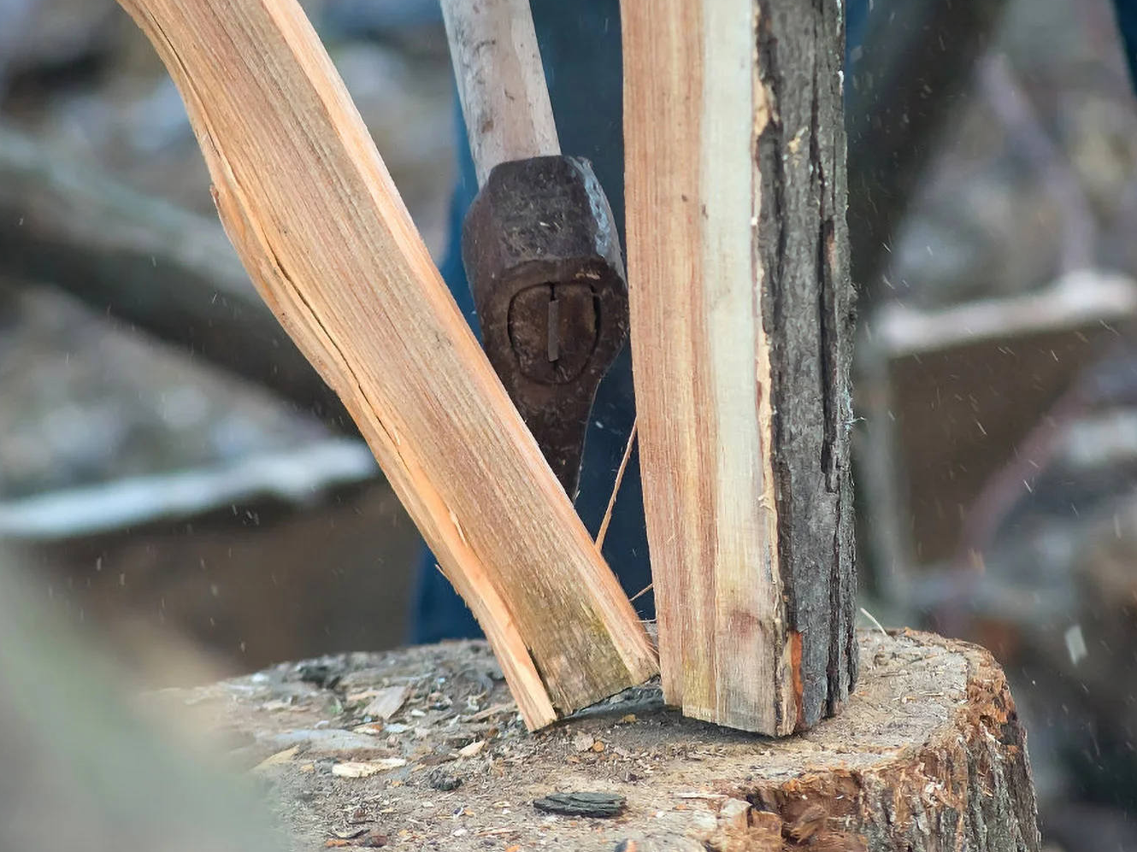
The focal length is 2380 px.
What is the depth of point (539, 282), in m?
0.868
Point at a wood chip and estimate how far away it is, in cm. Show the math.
Location: (581, 804)
Opposite edges: (533, 802), (627, 805)
Size in pixels = sqrt((627 - 533)^2 + (805 - 802)^2) = 94 px
Actual size: about 3.2 cm
Distance = focal length * actual size / size in pixels = 2380 * 3.2 / 94 = 81.0 cm
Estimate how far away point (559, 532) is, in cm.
87.1
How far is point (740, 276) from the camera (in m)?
0.820
